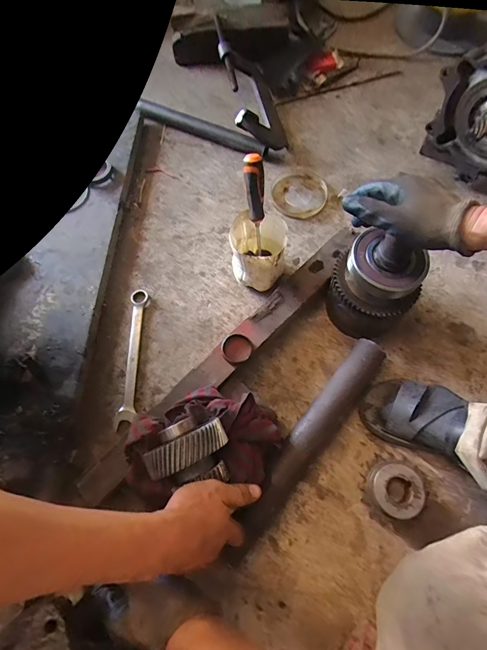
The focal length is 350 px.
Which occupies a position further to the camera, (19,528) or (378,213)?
(378,213)

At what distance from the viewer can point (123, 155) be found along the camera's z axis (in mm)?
756

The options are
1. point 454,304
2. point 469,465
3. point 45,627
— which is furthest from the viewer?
point 454,304

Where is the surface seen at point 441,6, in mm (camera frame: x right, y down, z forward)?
(504, -811, 895)

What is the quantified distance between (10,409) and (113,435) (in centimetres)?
16.5

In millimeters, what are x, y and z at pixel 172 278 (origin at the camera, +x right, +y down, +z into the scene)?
(-136, -90, 680)

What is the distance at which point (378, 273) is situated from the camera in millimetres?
486

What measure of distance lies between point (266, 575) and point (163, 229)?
624 millimetres

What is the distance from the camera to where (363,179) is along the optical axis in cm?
74.3

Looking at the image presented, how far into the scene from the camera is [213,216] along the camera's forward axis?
2.398 feet

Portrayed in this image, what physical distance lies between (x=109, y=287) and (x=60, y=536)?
19.10 inches

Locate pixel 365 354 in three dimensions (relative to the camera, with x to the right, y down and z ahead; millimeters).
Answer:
(194, 46, 561)

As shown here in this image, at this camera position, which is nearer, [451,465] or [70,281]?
[451,465]

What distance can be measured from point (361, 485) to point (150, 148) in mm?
806

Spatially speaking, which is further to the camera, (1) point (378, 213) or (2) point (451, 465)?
(2) point (451, 465)

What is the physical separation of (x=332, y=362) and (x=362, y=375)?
7.2 centimetres

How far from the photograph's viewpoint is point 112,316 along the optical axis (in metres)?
0.647

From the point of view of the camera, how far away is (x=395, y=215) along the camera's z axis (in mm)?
395

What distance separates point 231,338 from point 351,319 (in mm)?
232

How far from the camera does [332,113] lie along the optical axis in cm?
88.8

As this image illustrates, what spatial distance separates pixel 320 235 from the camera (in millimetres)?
713

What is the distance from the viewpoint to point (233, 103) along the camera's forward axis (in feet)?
2.920

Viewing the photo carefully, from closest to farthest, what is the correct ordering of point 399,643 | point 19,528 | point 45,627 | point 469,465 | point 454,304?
point 19,528, point 399,643, point 45,627, point 469,465, point 454,304
